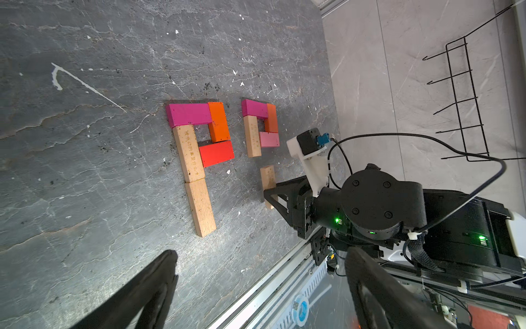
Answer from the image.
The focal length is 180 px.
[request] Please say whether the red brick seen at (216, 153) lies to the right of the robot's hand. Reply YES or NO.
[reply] NO.
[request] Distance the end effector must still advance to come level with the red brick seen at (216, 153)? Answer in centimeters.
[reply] Approximately 19.4 centimeters.
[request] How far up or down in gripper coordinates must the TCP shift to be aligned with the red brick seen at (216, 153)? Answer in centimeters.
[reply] Down: 3.6 centimeters.
